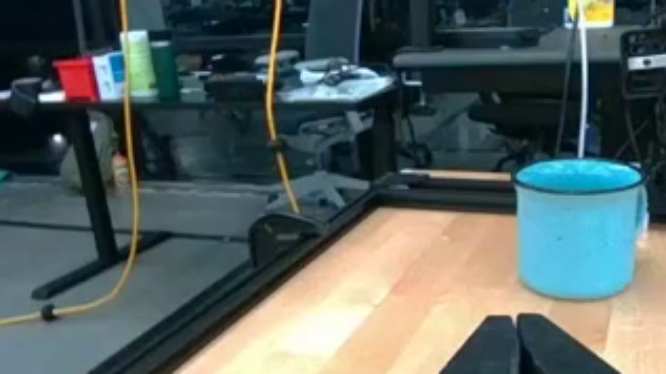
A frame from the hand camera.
Verify: pixel [97, 13] has smaller depth from the camera than pixel [303, 297].
Answer: No
Pick the nearer of pixel [246, 106] and pixel [461, 143].
Answer: Pixel [246, 106]
Can you tell how far pixel [135, 104] is from the camera?
Answer: 2.35 m
Compute the depth of pixel [402, 192] in camera coordinates.
Answer: 0.83 m
How distant is pixel [97, 13] from pixel [246, 106]?
Answer: 2.23 m
What's the distance to pixel [570, 146] from the camera position?
Answer: 1.09 m
Between pixel [461, 143] and pixel [570, 146], what's the distance?
Answer: 2.66 m
